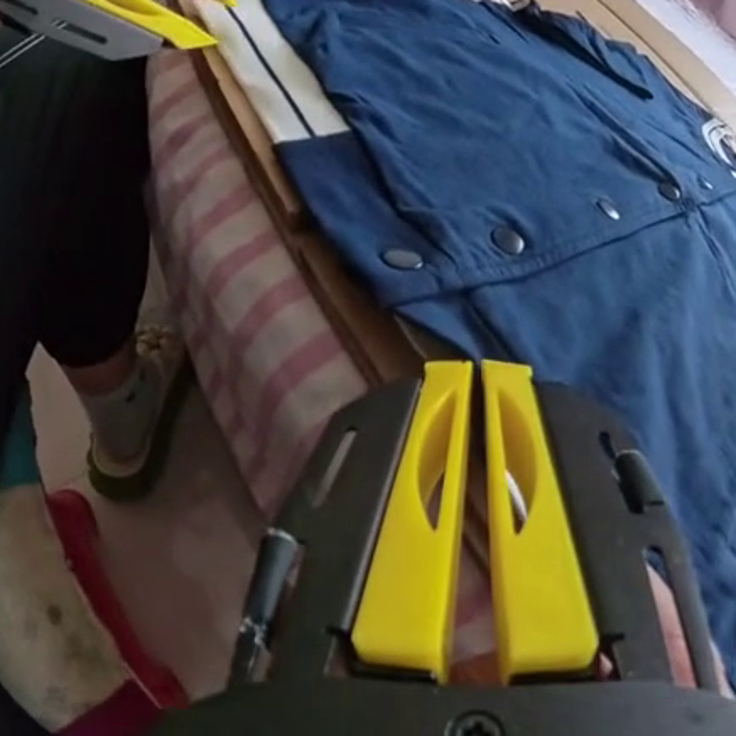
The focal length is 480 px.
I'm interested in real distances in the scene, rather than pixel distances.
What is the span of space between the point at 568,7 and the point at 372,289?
0.742m

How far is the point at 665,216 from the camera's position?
343mm

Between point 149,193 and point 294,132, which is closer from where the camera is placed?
point 294,132

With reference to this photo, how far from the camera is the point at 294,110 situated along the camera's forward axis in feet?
0.949

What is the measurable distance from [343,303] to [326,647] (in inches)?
8.11

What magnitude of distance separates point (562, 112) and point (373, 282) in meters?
0.290

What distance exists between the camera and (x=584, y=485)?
0.252ft

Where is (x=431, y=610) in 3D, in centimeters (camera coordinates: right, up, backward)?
(0.8, -3.5, -6.4)

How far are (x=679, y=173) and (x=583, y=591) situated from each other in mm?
487

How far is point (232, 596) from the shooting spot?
0.737 meters

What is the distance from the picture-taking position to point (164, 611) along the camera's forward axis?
696 millimetres

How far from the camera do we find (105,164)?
1.183 ft

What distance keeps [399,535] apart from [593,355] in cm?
22.3

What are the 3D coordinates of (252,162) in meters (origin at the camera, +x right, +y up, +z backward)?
(-0.078, 0.129, -0.289)

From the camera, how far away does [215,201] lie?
1.022 feet

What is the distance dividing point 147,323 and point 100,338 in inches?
12.09

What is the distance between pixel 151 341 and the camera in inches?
30.23

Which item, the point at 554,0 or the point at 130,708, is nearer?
the point at 130,708

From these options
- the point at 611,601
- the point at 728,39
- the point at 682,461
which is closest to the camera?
the point at 611,601

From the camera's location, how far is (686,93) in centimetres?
61.3

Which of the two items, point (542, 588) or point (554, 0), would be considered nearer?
point (542, 588)

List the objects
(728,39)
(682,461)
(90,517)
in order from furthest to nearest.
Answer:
1. (728,39)
2. (90,517)
3. (682,461)

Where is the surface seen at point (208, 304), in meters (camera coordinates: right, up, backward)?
(-0.112, 0.043, -0.326)
